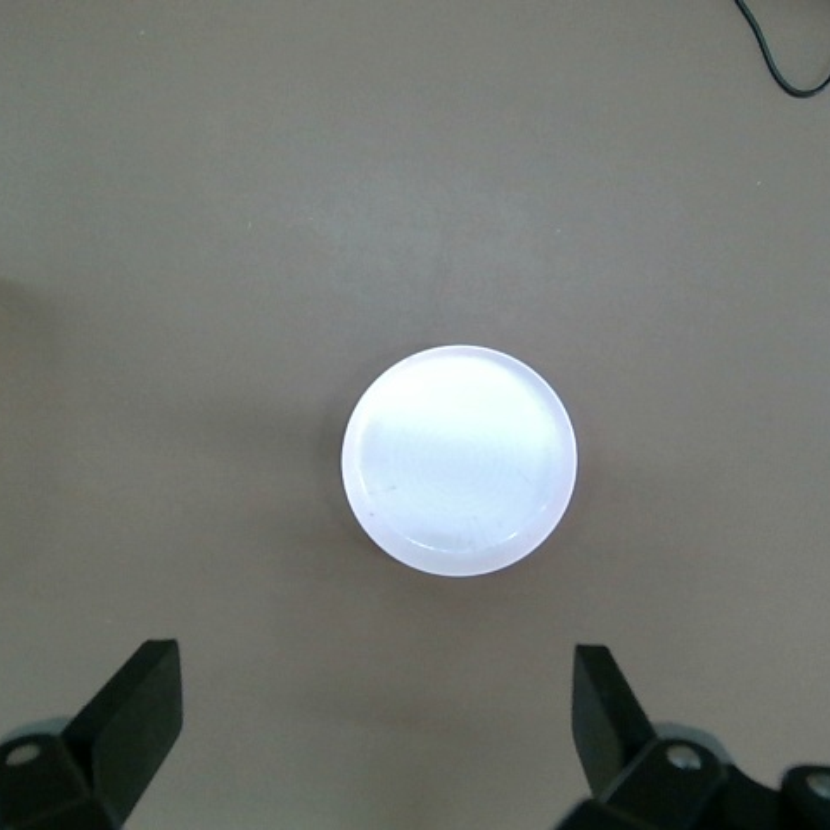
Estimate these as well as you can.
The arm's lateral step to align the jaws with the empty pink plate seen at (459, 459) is 3.9 cm to the right.
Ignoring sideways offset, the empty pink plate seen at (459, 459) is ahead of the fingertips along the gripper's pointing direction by 37.7 cm.
